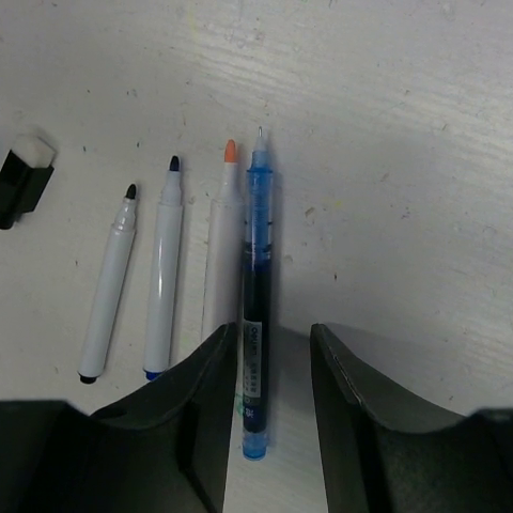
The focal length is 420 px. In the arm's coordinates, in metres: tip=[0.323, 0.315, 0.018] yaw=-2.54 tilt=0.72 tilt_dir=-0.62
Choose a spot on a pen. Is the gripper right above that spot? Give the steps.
Pen: at (120, 243)
Going straight down, the gripper lands at: (272, 313)
Offset right in the image ≈ -0.060 m
Offset up in the image ≈ 0.023 m
Image right, in the arm's axes = (cos(yaw), sin(yaw)) = (cos(-2.54), sin(-2.54)) = (-0.824, -0.566)
Image up, in the arm's axes = (-sin(yaw), cos(yaw)) = (0.566, -0.824)
Move = offset right × image right + offset up × image up = -0.060 × (-0.824, -0.566) + 0.023 × (0.566, -0.824) = (0.062, 0.015) m
Goal = tip + move = (0.323, 0.315) + (0.062, 0.015) = (0.385, 0.330) m
Distance to move = √(0.062² + 0.015²) = 0.064 m
Lined up (within 0.02 m)? 0.064 ≥ 0.02, so no
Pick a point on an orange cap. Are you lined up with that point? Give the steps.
Orange cap: at (231, 152)
Going straight down, the gripper lands at: (272, 313)
Offset right in the image ≈ -0.014 m
Offset up in the image ≈ 0.056 m
Image right, in the arm's axes = (cos(yaw), sin(yaw)) = (cos(-2.54), sin(-2.54)) = (-0.824, -0.566)
Image up, in the arm's axes = (-sin(yaw), cos(yaw)) = (0.566, -0.824)
Move = offset right × image right + offset up × image up = -0.014 × (-0.824, -0.566) + 0.056 × (0.566, -0.824) = (0.043, -0.038) m
Goal = tip + move = (0.323, 0.315) + (0.043, -0.038) = (0.366, 0.277) m
Distance to move = √(0.043² + (-0.038)²) = 0.057 m
Lined up (within 0.02 m)? 0.057 ≥ 0.02, so no
